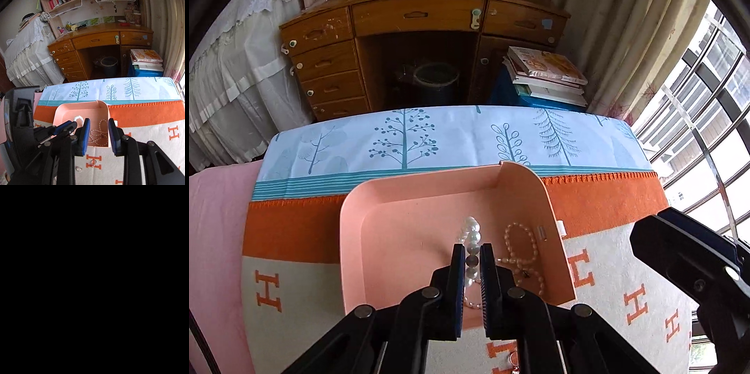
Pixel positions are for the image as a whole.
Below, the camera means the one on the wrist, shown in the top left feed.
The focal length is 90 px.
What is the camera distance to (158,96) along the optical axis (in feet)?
0.822

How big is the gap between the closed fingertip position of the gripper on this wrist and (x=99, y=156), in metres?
0.153

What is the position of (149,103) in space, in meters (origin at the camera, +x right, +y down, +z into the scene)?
(0.189, 0.035, 0.246)

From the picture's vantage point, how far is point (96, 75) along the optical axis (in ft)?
4.440

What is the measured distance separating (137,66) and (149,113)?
50.4cm

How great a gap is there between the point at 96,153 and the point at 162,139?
0.204 meters

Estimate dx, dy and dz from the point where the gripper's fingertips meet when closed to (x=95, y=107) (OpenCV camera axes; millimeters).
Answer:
(0, 4, 156)

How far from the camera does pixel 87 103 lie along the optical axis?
26.1 cm

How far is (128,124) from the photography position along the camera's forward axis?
0.758ft

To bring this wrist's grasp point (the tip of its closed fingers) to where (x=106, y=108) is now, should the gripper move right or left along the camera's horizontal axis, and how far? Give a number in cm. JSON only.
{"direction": "right", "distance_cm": 3.0}

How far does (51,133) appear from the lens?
147 mm

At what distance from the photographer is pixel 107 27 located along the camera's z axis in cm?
73.4

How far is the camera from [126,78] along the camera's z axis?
1.108 ft

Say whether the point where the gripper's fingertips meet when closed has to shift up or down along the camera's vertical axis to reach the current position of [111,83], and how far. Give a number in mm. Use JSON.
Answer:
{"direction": "up", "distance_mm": 82}

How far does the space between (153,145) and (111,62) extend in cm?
117.9

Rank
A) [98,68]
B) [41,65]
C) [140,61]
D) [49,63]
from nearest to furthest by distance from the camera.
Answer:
[140,61] < [41,65] < [49,63] < [98,68]

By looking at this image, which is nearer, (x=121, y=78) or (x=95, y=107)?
(x=95, y=107)

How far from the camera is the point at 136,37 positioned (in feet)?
2.104

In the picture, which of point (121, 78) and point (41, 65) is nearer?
point (121, 78)

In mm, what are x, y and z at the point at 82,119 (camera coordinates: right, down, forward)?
(-35, 88, 274)

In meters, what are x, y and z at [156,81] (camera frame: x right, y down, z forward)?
(0.264, -0.052, 0.290)

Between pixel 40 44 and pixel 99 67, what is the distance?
1005 millimetres

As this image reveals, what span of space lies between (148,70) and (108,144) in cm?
63.6

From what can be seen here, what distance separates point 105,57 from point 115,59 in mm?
162

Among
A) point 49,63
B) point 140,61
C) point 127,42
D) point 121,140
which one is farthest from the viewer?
point 49,63

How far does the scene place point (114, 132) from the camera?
85 mm

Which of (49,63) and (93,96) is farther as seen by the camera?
(49,63)
